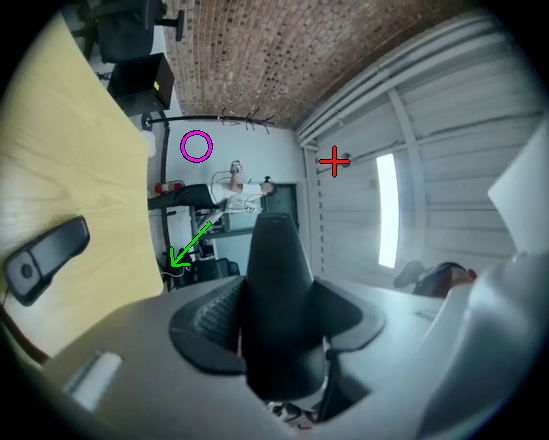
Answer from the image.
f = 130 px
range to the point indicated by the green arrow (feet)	5.6
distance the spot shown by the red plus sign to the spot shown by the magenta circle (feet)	8.0
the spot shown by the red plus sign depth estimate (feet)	7.0
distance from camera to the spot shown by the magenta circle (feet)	6.1
